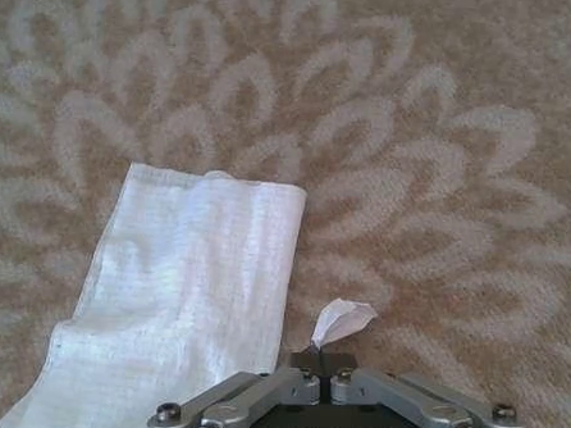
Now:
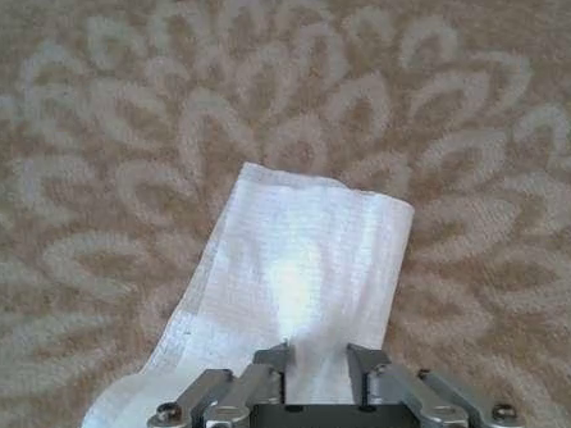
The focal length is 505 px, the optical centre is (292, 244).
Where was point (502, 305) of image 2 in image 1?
[403, 275]
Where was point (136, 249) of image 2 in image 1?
[23, 273]
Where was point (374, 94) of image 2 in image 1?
[257, 75]
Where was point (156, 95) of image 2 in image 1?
[26, 104]
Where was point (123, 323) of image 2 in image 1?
[17, 354]
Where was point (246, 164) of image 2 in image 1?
[133, 165]
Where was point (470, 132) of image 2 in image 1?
[358, 104]
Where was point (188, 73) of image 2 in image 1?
[58, 76]
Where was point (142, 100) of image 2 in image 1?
[11, 112]
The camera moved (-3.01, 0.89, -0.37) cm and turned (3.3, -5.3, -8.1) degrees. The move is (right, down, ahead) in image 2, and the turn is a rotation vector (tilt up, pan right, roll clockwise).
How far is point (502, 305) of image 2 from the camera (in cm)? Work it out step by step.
Same point in image 1: (403, 275)
Lens distortion: small
Without the rotation = (403, 275) rotated by (-3.3, 5.3, 8.1) degrees = (446, 325)
Shift in x = 446 - 502 = -56 px
Pixels from centre = 446 - 292 = 154 px
Depth = (focal length * move right - pixels from centre * move ahead) / shift = (505 * (-3.01) - 154 * (-0.37)) / (-56) = (-1520.05 - (-56.98)) / (-56) = -1463.07 / (-56) = 26.1 cm
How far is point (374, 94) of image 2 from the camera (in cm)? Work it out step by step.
Same point in image 1: (257, 75)
Lens distortion: small
Without the rotation = (257, 75) rotated by (-3.3, 5.3, 8.1) degrees = (326, 107)
Shift in x = 326 - 374 = -48 px
Pixels from centre = 326 - 292 = 34 px
Depth = (focal length * move right - pixels from centre * move ahead) / shift = (505 * (-3.01) - 34 * (-0.37)) / (-48) = (-1520.05 - (-12.58)) / (-48) = -1507.47 / (-48) = 31.4 cm
